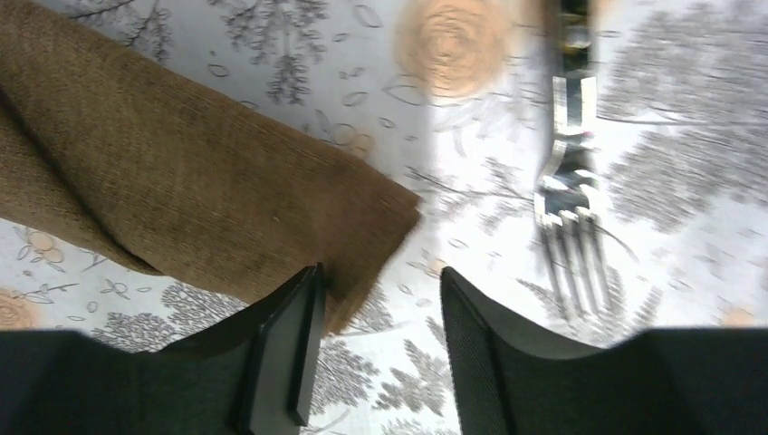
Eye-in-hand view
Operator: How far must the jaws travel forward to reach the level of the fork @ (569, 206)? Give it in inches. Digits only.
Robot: 1.2
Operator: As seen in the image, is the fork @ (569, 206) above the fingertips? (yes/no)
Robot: Yes
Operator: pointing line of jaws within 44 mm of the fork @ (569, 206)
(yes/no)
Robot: No
